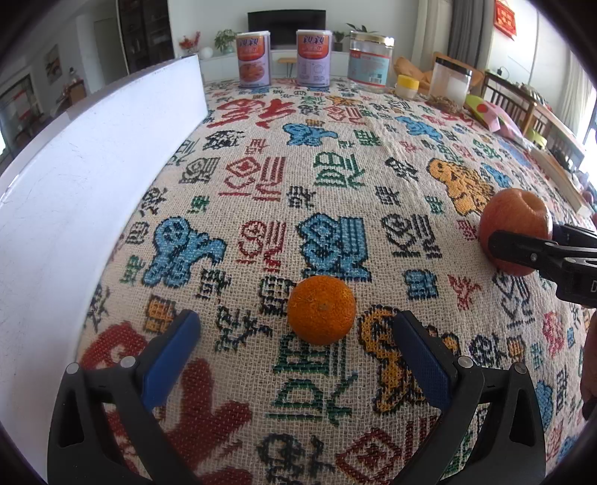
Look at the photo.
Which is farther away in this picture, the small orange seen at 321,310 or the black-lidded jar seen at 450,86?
the black-lidded jar
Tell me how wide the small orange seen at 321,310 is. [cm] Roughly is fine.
3 centimeters
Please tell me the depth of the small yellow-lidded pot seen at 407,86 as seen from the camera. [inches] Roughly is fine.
13 inches
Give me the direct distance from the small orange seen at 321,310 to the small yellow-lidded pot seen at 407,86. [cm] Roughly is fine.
47 centimeters
